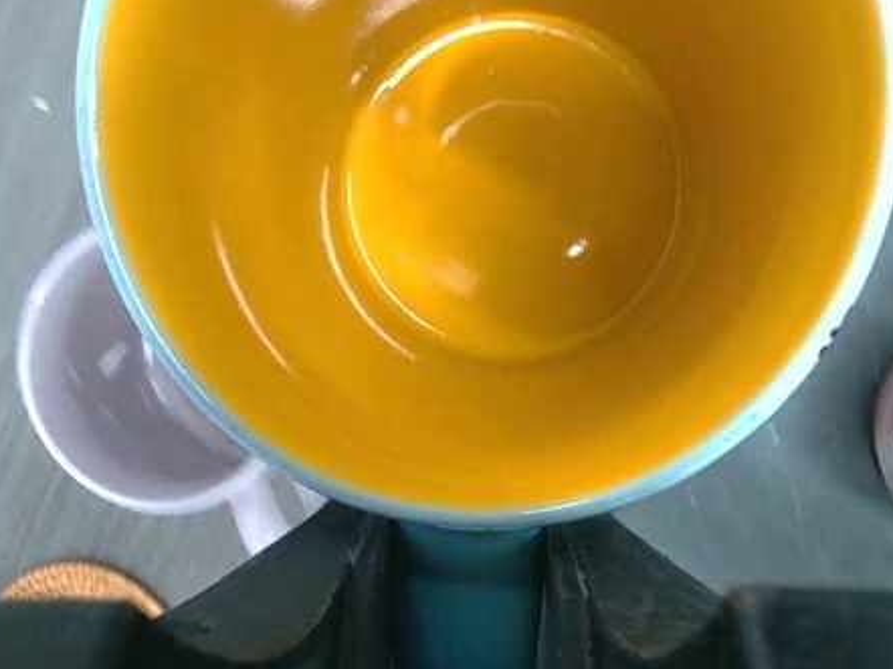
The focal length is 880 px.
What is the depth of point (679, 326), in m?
0.11
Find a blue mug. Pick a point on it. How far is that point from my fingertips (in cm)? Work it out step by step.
Where the fingertips would meet: pixel (465, 460), depth: about 14.9 cm
Blue mug: pixel (489, 98), depth: about 13.1 cm
Ahead = object depth - fingertip depth = 13.1 - 14.9 = -1.8 cm
Right of the fingertips: about 0.4 cm
Down from the fingertips: about -5.6 cm
Total distance = sqrt(ahead^2 + right^2 + down^2) = sqrt((-1.8)^2 + 0.4^2 + (-5.6)^2) = 5.9 cm
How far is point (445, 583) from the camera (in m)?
0.11
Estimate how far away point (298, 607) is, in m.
0.08
